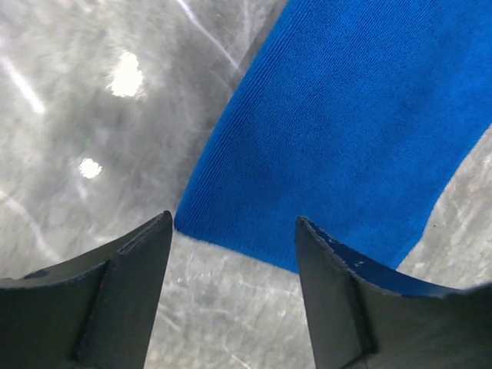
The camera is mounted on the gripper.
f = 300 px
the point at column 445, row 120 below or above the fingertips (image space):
above
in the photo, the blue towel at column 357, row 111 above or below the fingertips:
above
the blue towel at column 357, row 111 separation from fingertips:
9.0 cm
